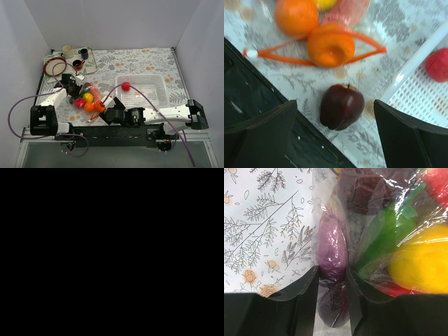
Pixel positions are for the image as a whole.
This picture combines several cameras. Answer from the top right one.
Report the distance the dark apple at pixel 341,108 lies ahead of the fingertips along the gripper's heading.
34 millimeters.
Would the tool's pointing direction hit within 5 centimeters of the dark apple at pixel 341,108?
No.
